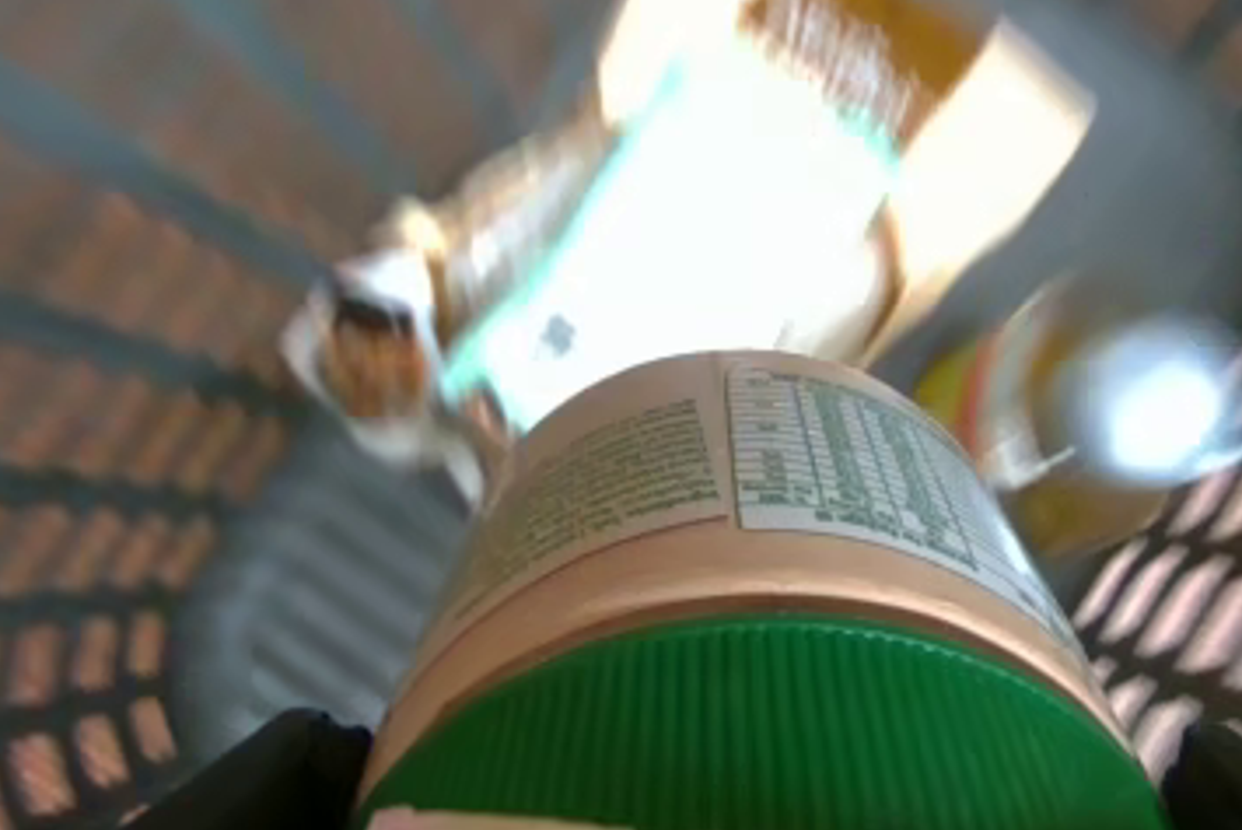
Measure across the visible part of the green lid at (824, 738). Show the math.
True size ~ 5.0 cm
Opposite edges: (471, 702), (1143, 772)
Size in the image = sqrt((1143 - 471)**2 + (772 - 702)**2) = 676 px
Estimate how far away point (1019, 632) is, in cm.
9.0
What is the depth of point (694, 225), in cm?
30.9
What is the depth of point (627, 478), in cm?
10.4
